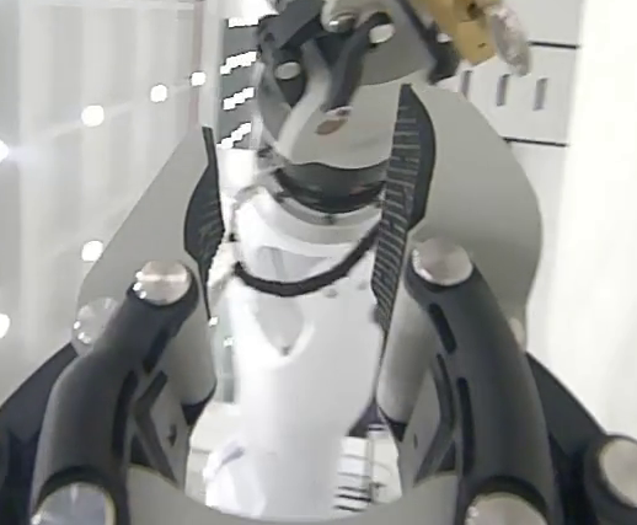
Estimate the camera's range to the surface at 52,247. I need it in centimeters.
520.7 cm
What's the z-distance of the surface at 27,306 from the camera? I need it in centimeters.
508.6 cm
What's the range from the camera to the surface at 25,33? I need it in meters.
4.226 m
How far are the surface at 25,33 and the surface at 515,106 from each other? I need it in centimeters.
397.3 cm
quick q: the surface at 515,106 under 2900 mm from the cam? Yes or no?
Yes
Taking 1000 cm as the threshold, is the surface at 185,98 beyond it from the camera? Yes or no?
No
